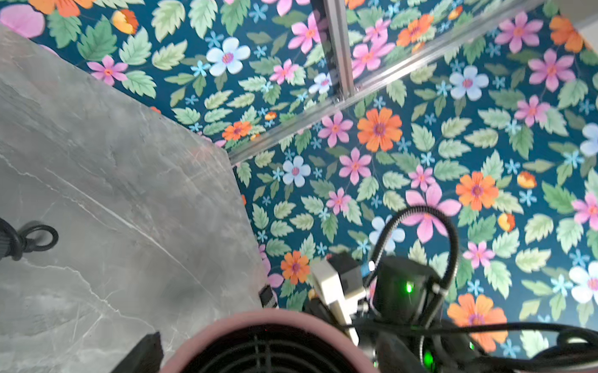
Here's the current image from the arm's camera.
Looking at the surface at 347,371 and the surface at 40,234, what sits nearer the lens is the surface at 347,371.
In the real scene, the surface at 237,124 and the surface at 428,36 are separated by 538 mm, point to point.
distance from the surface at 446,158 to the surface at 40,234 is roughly 831 mm
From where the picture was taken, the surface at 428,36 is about 763 mm away.
